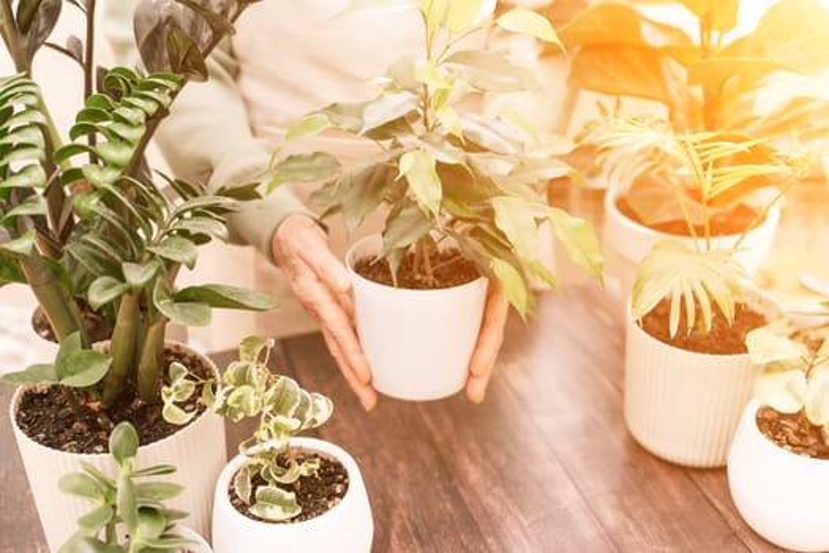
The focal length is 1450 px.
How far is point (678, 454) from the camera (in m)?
1.32
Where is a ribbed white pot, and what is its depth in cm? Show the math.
Pixel: (686, 395)
Edge pixels: (648, 449), (757, 294)
Apparent size = sqrt((757 - 648)**2 + (449 - 294)**2) = 189 px
True size ~ 16.9 cm
Distance = focal length * true size / apparent size = 1450 * 16.9 / 189 = 129.7 cm
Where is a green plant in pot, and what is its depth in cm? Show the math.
Pixel: (693, 313)
Edge pixels: (678, 462), (712, 133)
Apparent size = sqrt((712 - 678)**2 + (462 - 133)**2) = 331 px
True size ~ 29.3 cm
Distance = focal length * true size / apparent size = 1450 * 29.3 / 331 = 128.4 cm
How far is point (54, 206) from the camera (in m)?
1.17
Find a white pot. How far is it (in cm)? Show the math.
Pixel: (643, 239)
Edge pixels: (603, 248), (772, 240)
Apparent size = sqrt((772 - 603)**2 + (248 - 240)**2) = 169 px
True size ~ 17.0 cm
Distance = focal length * true size / apparent size = 1450 * 17.0 / 169 = 145.9 cm
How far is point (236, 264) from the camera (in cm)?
167.4
